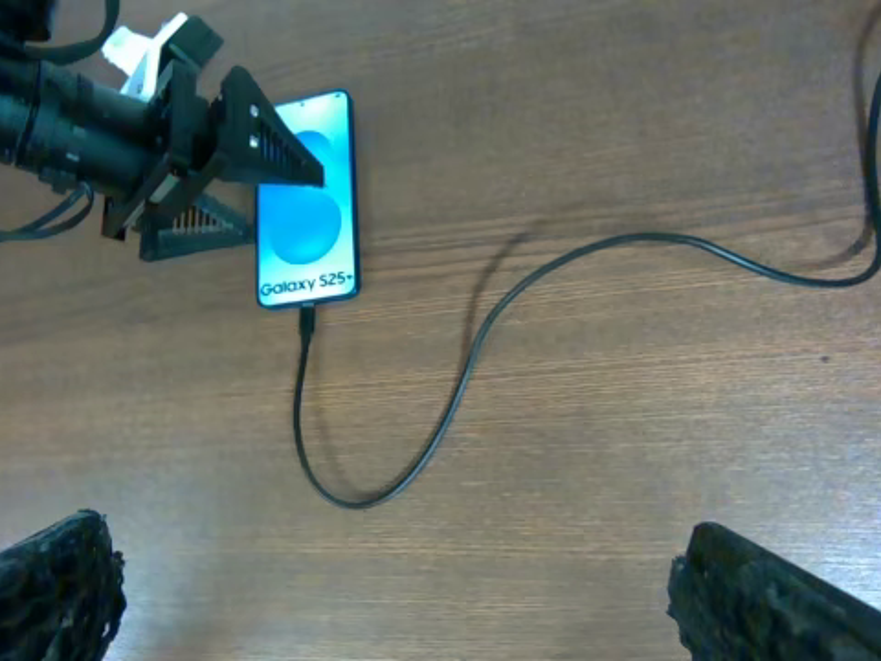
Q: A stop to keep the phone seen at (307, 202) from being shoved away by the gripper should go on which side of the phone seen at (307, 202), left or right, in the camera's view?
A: left
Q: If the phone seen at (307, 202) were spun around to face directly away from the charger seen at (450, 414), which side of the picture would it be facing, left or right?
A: left
